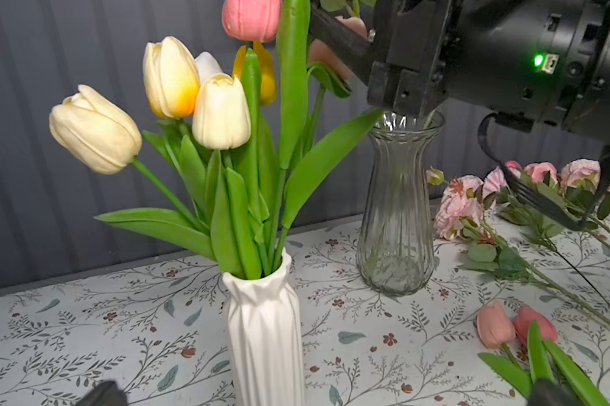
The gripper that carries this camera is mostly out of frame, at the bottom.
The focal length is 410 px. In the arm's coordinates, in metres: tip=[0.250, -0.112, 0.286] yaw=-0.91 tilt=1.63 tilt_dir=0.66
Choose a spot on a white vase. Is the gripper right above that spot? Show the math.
White vase: pixel (265, 360)
Going straight down, the gripper lands: below the picture
Offset right in the picture ~ -0.051 m
Offset up in the picture ~ 0.158 m
Picture right, in the arm's axes = (cos(yaw), sin(yaw)) = (cos(-0.91), sin(-0.91)) = (0.614, -0.790)
Picture up, in the arm's axes = (-sin(yaw), cos(yaw)) = (0.790, 0.614)
Move = offset right * picture right + offset up * picture up = -0.051 * (0.614, -0.790) + 0.158 * (0.790, 0.614) = (0.094, 0.137) m
Target = tip + move = (0.250, -0.112) + (0.094, 0.137) = (0.344, 0.025) m
Length of the move = sqrt(0.094**2 + 0.137**2) = 0.166 m
Lined up (within 0.02 m)? 0.166 >= 0.02, so no
